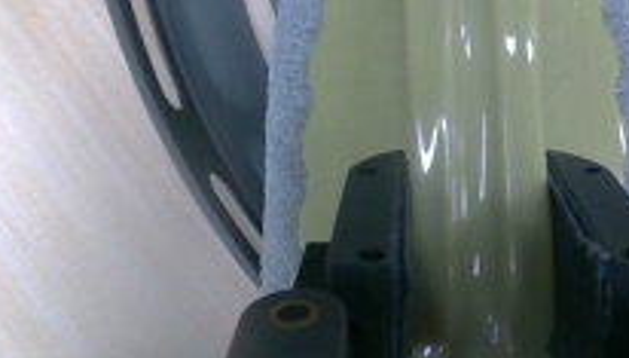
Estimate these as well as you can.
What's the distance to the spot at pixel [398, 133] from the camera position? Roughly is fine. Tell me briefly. The camera is 10 cm from the spot at pixel [398, 133].
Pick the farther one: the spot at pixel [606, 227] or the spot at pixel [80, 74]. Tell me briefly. The spot at pixel [80, 74] is deeper.
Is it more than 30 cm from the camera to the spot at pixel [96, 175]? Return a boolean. False
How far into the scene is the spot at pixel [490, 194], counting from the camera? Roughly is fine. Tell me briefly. 9 cm from the camera.
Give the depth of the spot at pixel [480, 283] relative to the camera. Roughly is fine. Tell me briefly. I'd estimate 9 cm.
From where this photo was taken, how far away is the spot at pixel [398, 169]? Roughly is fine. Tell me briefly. Looks like 9 cm.
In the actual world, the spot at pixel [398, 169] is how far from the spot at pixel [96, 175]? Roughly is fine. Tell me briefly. Close to 15 cm.
